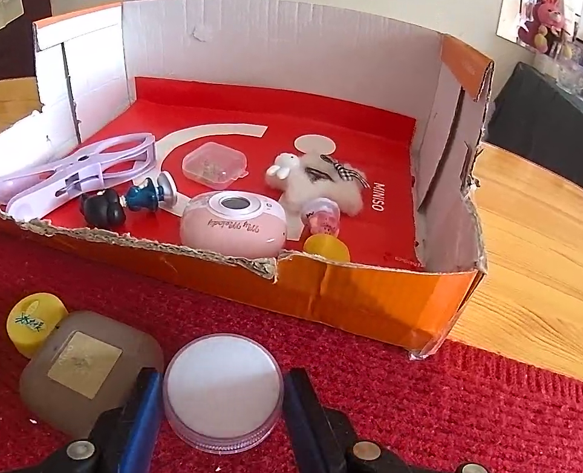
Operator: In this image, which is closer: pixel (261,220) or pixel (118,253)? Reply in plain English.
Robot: Pixel (118,253), I think.
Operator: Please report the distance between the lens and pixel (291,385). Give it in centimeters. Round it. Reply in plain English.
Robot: It's 10 centimetres away.
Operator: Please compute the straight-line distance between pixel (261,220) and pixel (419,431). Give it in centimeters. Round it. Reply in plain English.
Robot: They're about 11 centimetres apart.
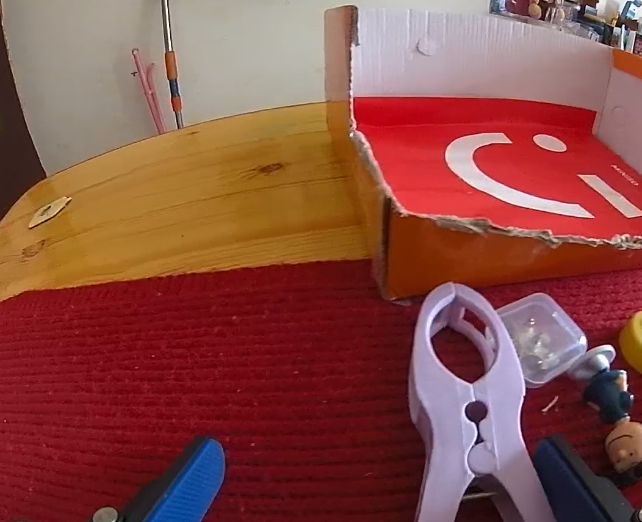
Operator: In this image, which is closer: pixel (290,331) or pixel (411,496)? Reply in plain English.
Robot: Pixel (411,496), I think.
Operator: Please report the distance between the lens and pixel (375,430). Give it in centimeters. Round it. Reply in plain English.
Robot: It's 11 centimetres away.
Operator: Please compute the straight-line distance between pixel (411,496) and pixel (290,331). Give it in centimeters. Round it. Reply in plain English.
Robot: They're about 8 centimetres apart.
